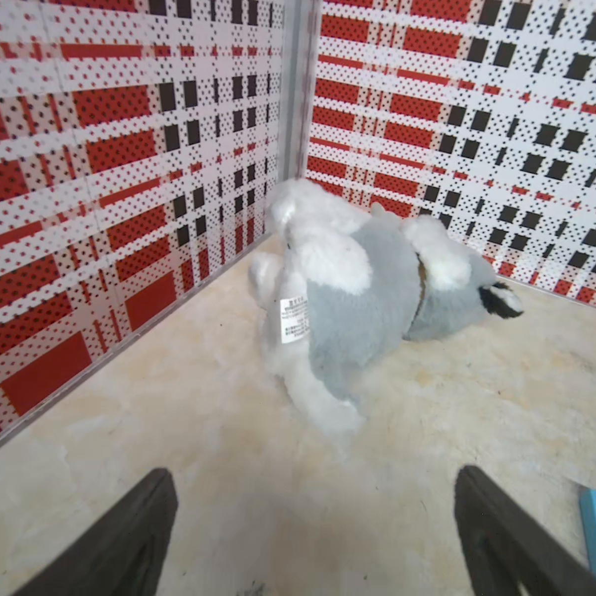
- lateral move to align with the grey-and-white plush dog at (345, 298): Right by 0.9 inches.
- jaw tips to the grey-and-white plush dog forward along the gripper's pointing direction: 5.4 inches.
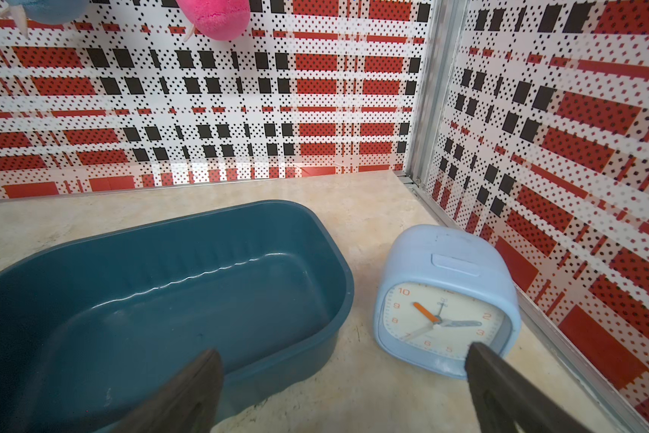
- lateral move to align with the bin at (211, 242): Left by 5.1 inches.
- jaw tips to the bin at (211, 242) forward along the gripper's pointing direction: 6.0 inches.
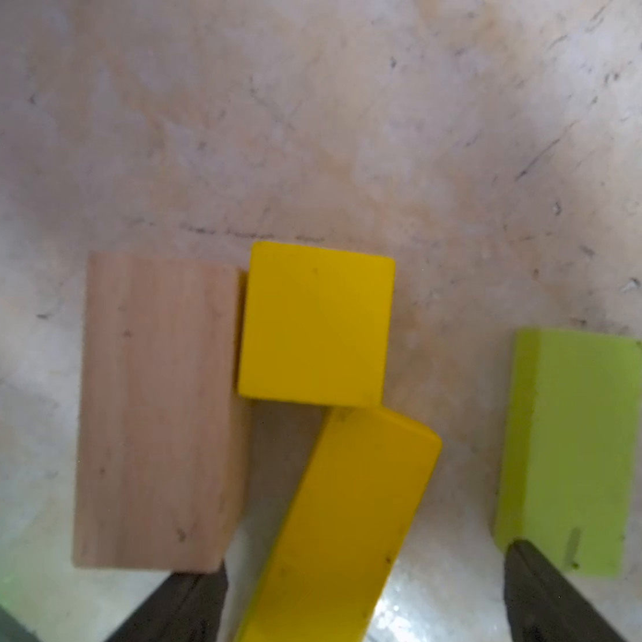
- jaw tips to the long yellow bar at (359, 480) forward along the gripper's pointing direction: 0.3 inches.
